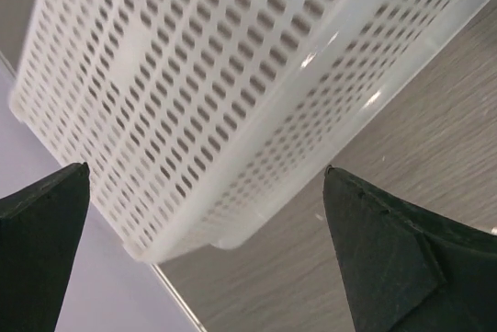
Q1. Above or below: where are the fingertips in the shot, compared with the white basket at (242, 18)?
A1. In the shot, the fingertips are below the white basket at (242, 18).

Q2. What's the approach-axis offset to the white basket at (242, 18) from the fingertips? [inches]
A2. The white basket at (242, 18): 3.2 in.

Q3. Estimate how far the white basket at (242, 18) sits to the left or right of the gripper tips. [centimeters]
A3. Estimate: 1.8 cm right.

